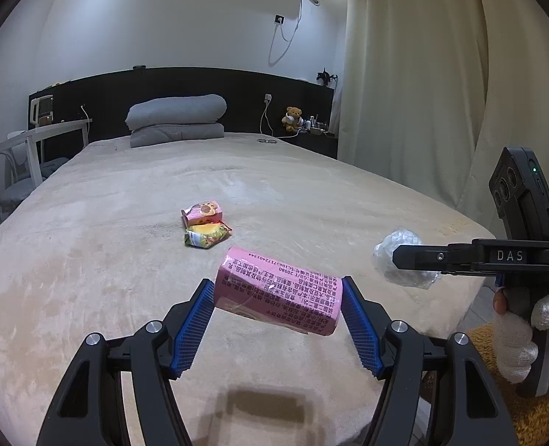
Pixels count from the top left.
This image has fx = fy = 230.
**Is the gap between the camera and the surface at x=257, y=342 smaller than 10 centimeters?
1) Yes 2) No**
2)

**Measure how far the surface at x=257, y=342 and the surface at x=206, y=336 are from each other.
1) 5.1 centimeters 2) 7.3 centimeters 3) 10.5 centimeters 4) 3.6 centimeters**
1)

**What's the distance from my viewpoint to the surface at x=243, y=105?
1) 181.9 centimeters 2) 580.1 centimeters 3) 324.8 centimeters**
1)

**What's the front-to-back distance from the surface at x=130, y=318 to the surface at x=253, y=223, relative to the camera?
1) 31.6 centimeters 2) 19.3 centimeters 3) 85.2 centimeters 4) 51.9 centimeters**
2)

**I want to know how far the surface at x=416, y=128 is from the camera.
1) 120.7 centimeters 2) 461.0 centimeters 3) 235.9 centimeters 4) 61.8 centimeters**
1)

